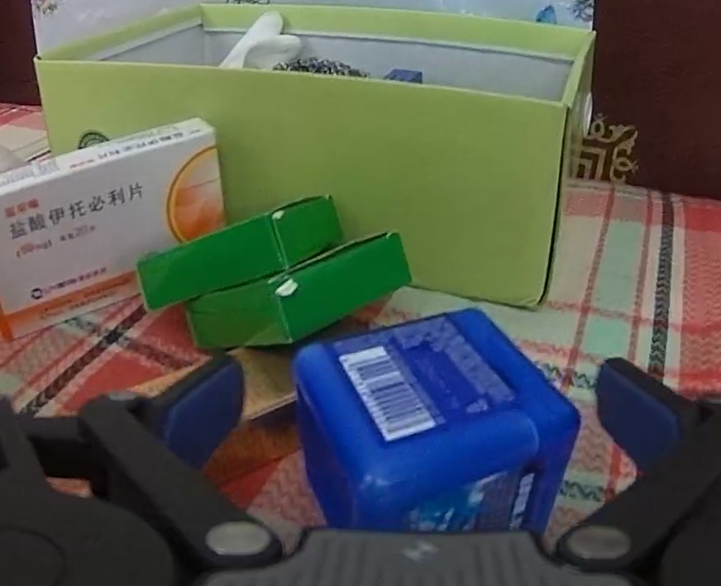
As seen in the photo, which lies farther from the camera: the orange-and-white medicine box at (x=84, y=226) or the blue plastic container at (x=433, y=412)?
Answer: the orange-and-white medicine box
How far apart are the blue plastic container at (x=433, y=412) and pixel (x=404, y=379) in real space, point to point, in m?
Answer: about 0.013 m
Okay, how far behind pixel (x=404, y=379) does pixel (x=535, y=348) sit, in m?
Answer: about 0.085 m
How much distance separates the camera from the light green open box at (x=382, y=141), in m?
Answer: about 0.228 m
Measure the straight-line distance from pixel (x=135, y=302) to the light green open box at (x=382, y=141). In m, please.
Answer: about 0.129 m
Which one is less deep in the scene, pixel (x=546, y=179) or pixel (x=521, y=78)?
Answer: pixel (x=546, y=179)
